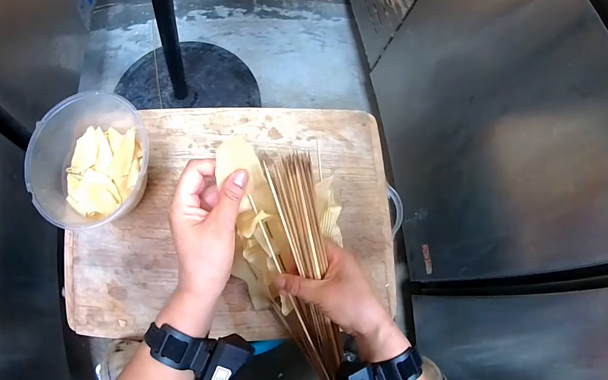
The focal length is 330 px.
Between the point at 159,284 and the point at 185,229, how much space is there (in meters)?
0.182

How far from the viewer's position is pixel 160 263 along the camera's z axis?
0.405 metres

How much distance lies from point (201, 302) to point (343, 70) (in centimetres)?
89.6

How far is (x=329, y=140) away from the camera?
0.504 metres

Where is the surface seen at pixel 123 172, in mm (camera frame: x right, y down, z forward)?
(-224, -21, 370)

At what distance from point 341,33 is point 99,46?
2.620 feet

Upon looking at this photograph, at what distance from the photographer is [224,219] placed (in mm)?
275

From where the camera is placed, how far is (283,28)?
38.95 inches

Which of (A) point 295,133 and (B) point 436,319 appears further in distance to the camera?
(B) point 436,319

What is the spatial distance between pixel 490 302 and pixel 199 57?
0.896 metres

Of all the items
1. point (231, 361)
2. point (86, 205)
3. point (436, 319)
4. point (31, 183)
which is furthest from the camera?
point (436, 319)

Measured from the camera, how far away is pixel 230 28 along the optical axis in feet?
3.118

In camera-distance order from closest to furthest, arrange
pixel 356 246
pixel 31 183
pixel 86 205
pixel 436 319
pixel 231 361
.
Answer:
pixel 231 361 → pixel 31 183 → pixel 86 205 → pixel 356 246 → pixel 436 319

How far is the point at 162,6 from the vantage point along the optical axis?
1.522 ft

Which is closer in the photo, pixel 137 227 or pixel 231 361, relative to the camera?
pixel 231 361

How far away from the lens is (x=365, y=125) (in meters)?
0.524

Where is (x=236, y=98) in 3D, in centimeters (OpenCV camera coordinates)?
(-17.5, -24.0, 83.4)

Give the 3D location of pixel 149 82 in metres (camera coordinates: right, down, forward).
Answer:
(-0.411, -0.285, 0.783)

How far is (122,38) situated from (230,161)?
88.4 centimetres

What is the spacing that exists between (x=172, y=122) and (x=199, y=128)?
0.041m

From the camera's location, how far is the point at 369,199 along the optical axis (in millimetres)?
494

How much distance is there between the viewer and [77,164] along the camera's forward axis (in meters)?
0.375
